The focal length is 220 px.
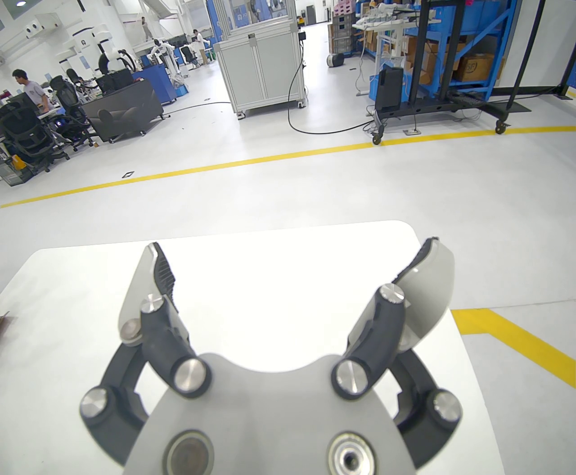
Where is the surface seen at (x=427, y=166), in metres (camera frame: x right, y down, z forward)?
(1.049, -0.439, 1.463)

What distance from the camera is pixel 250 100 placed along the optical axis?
100.89 inches

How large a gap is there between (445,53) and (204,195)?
2451mm

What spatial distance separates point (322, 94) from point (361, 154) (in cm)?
186.0

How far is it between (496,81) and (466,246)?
221.9 cm

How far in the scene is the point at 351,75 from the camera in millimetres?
3501

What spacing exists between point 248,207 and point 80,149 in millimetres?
3942

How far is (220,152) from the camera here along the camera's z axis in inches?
90.09

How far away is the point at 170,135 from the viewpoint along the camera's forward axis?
302.8 cm

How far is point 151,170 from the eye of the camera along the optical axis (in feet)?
7.566

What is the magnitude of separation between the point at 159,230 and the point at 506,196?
2.238 meters

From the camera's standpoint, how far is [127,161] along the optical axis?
8.681ft

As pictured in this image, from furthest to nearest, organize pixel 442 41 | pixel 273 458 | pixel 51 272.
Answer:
pixel 442 41 → pixel 51 272 → pixel 273 458

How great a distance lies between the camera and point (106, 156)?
2.970 meters

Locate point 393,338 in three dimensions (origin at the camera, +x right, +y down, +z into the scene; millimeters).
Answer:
(37, 36, 67)

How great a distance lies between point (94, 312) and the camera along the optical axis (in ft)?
1.353

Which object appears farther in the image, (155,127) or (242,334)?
(155,127)

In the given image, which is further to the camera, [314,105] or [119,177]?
[314,105]

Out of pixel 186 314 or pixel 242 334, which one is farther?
pixel 186 314

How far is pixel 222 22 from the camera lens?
6.909ft

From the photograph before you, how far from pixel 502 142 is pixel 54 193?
452.8 centimetres

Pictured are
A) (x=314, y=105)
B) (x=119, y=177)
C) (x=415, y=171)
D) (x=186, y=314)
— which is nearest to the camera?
(x=186, y=314)

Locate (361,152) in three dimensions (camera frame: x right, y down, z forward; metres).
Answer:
(0.684, -0.633, 1.763)
